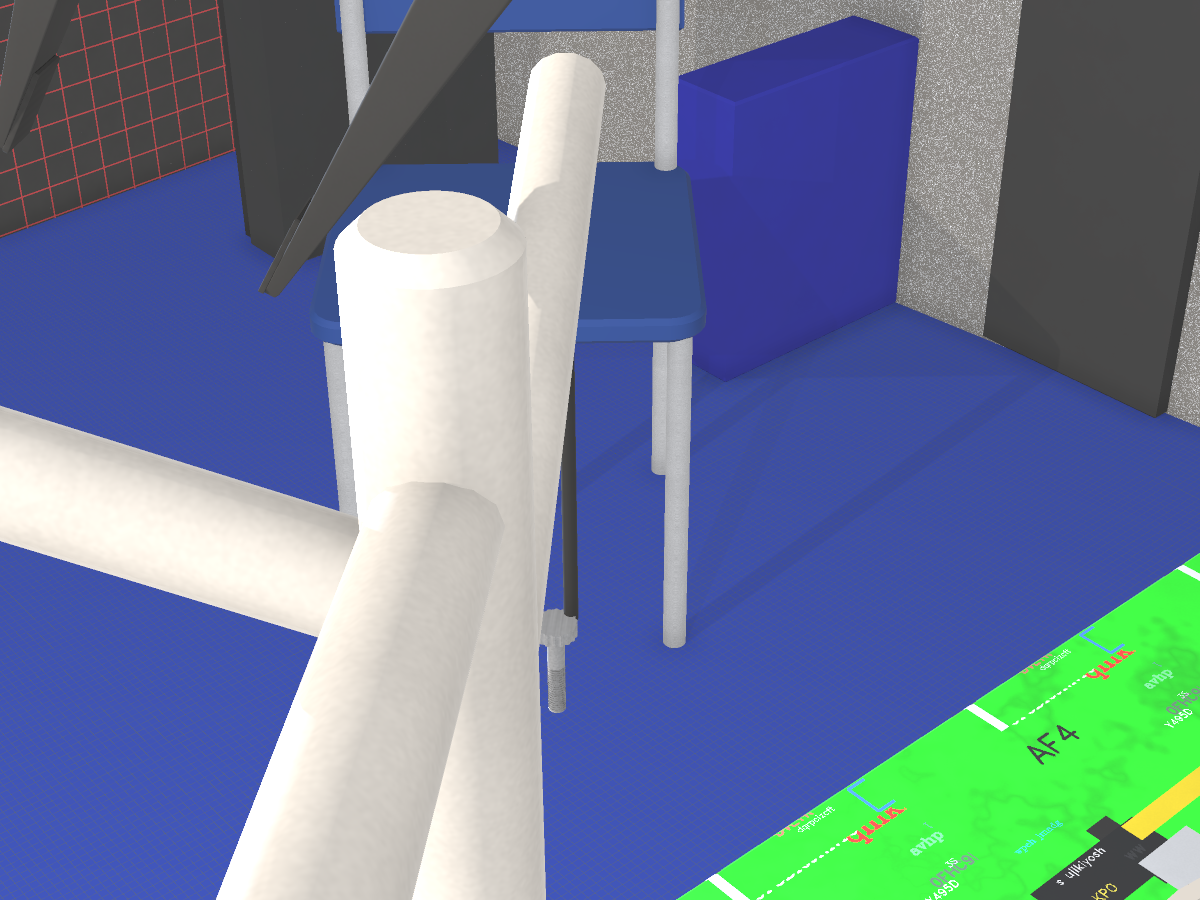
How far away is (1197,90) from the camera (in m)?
2.525

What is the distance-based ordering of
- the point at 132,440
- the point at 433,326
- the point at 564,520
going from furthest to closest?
the point at 132,440 → the point at 564,520 → the point at 433,326

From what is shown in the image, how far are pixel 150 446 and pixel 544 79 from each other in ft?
8.386

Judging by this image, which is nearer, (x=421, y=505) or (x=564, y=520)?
(x=421, y=505)

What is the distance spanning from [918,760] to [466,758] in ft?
2.141

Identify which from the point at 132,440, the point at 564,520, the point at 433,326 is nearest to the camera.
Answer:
the point at 433,326

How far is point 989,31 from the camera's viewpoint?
2.749 metres

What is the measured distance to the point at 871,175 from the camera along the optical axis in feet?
9.510

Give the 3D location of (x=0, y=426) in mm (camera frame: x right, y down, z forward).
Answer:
(-52, -2, 167)

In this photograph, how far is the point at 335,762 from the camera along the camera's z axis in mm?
124

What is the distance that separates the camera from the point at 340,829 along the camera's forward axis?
118mm

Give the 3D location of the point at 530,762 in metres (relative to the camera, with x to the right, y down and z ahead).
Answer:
(-0.007, 0.029, 0.181)

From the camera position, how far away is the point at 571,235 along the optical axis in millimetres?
242

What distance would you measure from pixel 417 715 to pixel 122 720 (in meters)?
2.203

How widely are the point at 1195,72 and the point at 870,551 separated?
0.757 metres

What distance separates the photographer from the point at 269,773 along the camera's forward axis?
12.7 centimetres

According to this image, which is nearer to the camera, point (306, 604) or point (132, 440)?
point (306, 604)

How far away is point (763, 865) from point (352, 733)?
64.8 cm

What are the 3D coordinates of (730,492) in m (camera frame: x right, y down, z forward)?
(0.178, 0.058, 2.633)

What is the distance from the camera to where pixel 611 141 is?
3.407 meters

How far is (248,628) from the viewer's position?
2389 millimetres

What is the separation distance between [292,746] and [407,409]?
36mm

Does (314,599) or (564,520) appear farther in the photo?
(564,520)
